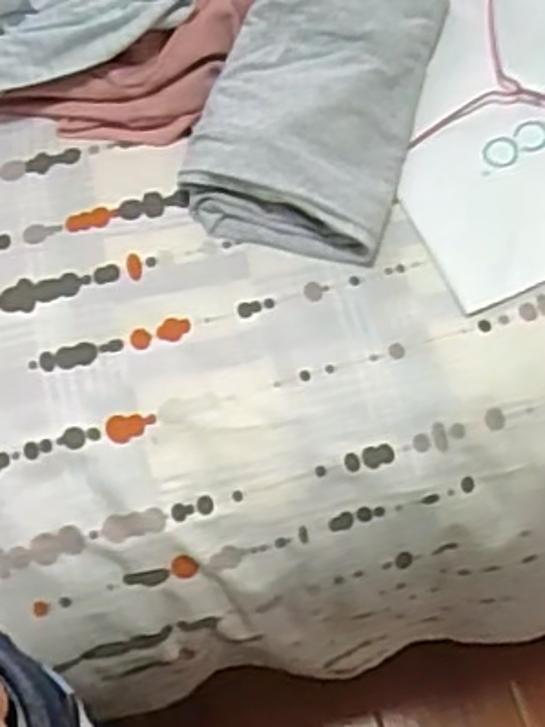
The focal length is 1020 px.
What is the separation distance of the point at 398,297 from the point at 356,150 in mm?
119

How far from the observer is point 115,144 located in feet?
2.657

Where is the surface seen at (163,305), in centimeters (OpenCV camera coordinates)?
(-7.9, -4.3, 73.6)

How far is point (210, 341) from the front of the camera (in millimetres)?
729

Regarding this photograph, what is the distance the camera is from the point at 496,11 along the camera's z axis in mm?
820

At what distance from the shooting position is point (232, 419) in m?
0.702

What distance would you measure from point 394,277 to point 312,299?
0.063 m

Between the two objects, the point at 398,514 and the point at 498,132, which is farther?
the point at 498,132

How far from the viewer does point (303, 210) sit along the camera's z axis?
739 mm

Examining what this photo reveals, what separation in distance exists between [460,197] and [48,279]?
1.039 ft

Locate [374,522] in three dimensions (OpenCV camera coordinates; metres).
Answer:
(0.069, 0.106, 0.705)

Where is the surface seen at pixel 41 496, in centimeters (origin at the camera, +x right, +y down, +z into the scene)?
(-15.4, 8.8, 68.9)

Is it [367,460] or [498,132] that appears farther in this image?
[498,132]

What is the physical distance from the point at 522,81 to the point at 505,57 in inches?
0.95

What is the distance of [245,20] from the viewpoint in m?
0.802

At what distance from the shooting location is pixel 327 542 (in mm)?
705

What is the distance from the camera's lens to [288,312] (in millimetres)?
737

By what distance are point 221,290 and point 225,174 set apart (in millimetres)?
87

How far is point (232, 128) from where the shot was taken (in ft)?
2.471

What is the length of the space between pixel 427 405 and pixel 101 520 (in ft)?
0.762

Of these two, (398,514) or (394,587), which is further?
(394,587)
